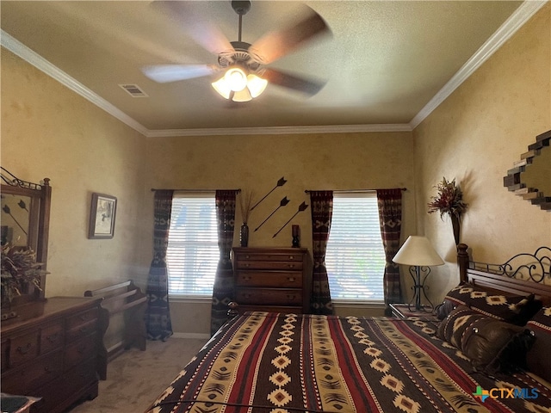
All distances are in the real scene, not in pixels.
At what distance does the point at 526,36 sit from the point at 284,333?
2633 mm

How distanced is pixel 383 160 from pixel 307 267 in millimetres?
1817

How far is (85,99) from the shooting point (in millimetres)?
3285

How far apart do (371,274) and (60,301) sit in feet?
11.6

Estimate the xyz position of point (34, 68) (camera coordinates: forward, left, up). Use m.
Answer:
(2.63, 2.10, 1.20)

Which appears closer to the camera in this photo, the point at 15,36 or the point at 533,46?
the point at 533,46

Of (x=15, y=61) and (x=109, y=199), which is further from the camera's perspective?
(x=109, y=199)

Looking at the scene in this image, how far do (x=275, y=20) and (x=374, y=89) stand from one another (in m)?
1.45

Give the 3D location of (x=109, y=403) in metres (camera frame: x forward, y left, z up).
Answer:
(2.66, 1.45, -1.72)

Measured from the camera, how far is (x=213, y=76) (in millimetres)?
2854

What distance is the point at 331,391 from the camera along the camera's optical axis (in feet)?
4.56

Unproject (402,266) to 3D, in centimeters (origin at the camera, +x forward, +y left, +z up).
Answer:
(409, -171, -81)

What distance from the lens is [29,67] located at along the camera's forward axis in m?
2.59

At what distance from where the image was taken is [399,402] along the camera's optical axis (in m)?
1.29

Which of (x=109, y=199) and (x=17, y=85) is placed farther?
(x=109, y=199)

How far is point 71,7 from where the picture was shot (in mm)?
2043

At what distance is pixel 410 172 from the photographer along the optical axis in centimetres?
420

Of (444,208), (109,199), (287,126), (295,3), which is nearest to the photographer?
(295,3)

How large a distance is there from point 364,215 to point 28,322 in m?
3.69

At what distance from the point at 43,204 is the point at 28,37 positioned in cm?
134

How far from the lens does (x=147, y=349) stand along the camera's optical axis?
3.84 meters

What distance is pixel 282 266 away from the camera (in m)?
3.80

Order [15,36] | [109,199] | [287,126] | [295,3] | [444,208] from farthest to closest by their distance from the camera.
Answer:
[287,126]
[109,199]
[444,208]
[15,36]
[295,3]
